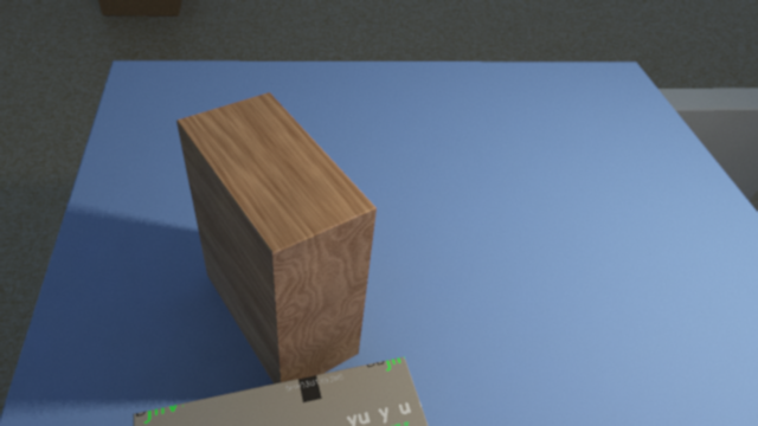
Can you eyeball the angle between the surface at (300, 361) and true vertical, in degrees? 0
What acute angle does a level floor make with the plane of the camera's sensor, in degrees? 44
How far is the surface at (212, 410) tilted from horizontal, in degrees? 0
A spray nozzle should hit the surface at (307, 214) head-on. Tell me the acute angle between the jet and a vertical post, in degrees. 0
